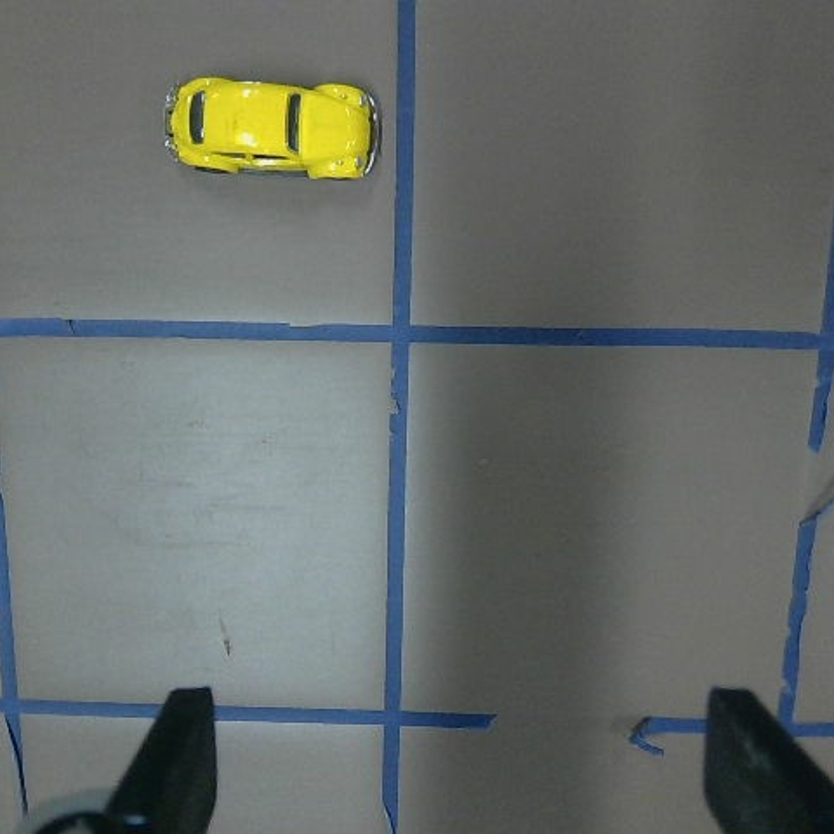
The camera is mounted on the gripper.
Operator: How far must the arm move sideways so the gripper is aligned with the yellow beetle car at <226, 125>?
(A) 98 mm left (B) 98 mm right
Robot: (A) 98 mm left
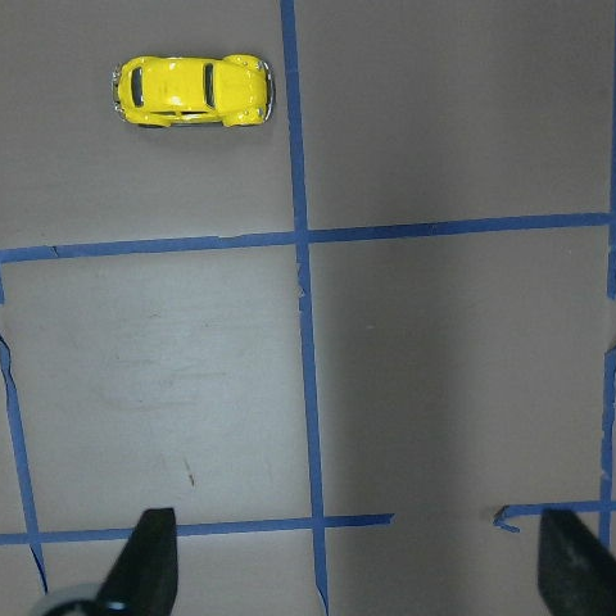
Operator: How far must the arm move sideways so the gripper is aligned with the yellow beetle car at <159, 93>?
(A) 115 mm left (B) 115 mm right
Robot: (A) 115 mm left
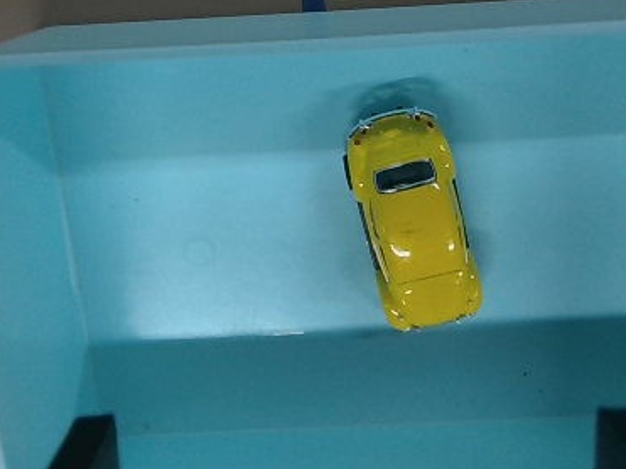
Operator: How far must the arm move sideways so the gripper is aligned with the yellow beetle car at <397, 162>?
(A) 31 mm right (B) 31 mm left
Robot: (A) 31 mm right
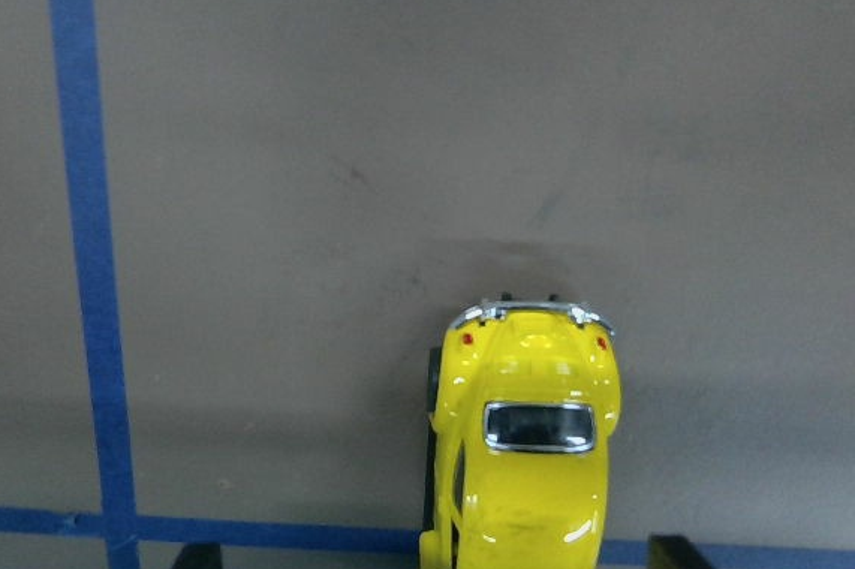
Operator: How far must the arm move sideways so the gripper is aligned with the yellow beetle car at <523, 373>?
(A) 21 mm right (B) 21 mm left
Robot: (A) 21 mm right
